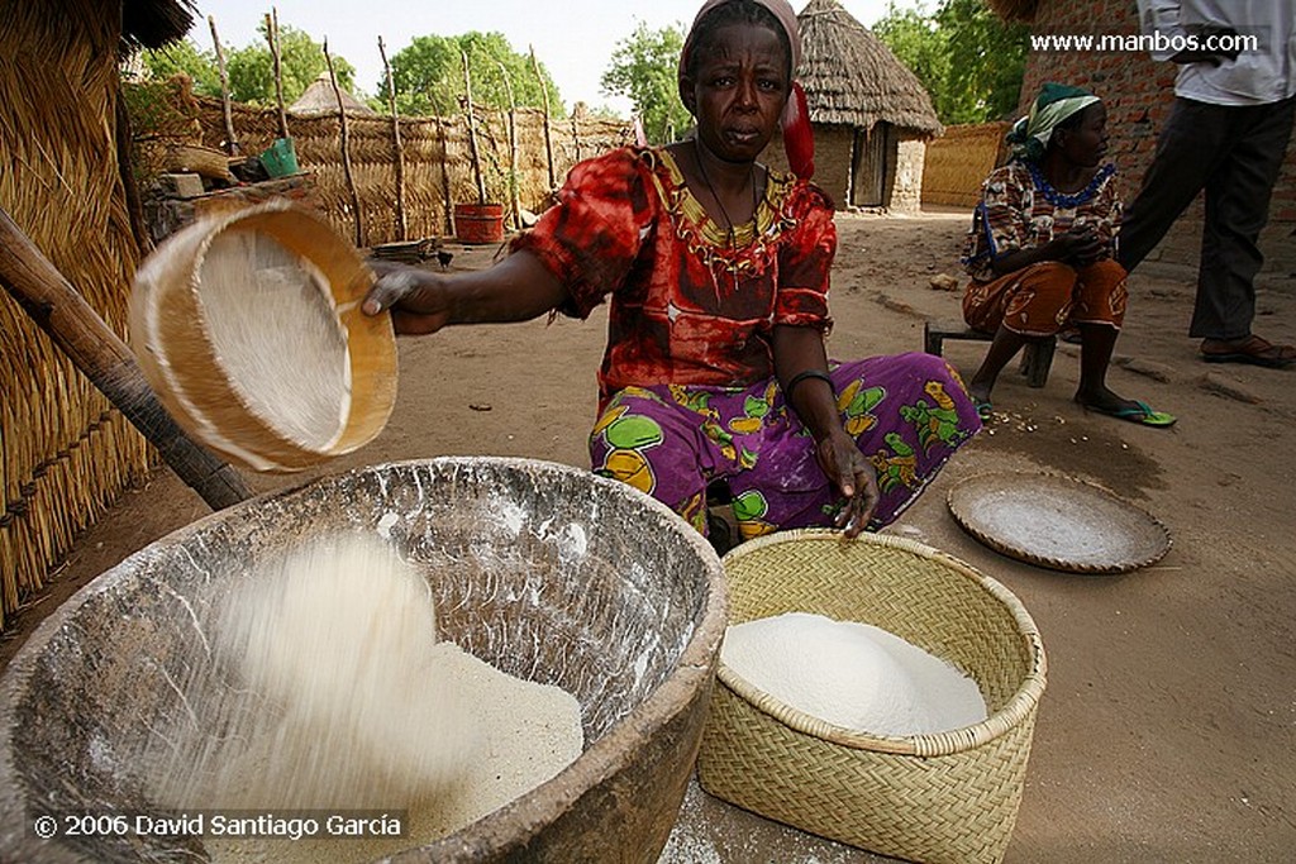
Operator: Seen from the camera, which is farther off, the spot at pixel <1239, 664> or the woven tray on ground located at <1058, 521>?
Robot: the woven tray on ground located at <1058, 521>
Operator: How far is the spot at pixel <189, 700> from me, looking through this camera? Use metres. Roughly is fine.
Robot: 0.8m
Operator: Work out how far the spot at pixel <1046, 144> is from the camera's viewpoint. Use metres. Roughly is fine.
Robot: 2.0m
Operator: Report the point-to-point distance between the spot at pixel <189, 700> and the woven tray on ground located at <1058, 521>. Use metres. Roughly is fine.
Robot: 1.4m
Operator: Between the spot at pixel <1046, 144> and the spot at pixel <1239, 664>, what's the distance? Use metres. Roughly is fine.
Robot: 1.3m
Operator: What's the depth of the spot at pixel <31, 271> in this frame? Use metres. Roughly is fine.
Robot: 0.9m
